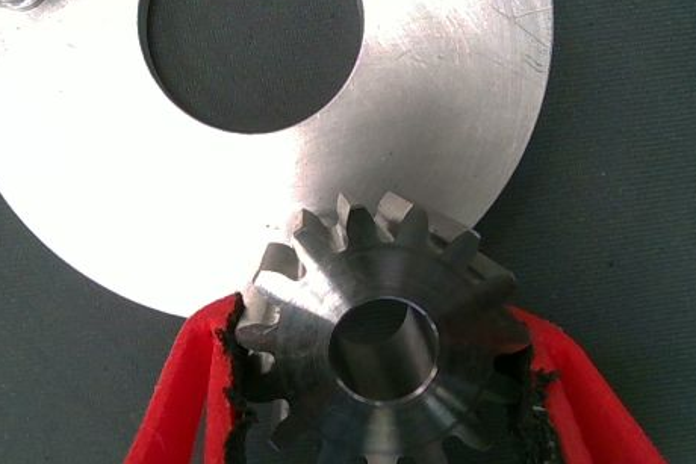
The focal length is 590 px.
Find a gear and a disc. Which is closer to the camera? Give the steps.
Gear: pixel (375, 325), depth ≈ 9.2 cm
Disc: pixel (161, 204), depth ≈ 13.1 cm
Comparison: 9.2 < 13.1
Answer: gear
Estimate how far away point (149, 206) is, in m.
0.131
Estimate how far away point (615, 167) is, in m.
0.139
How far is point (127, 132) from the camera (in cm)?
13.0
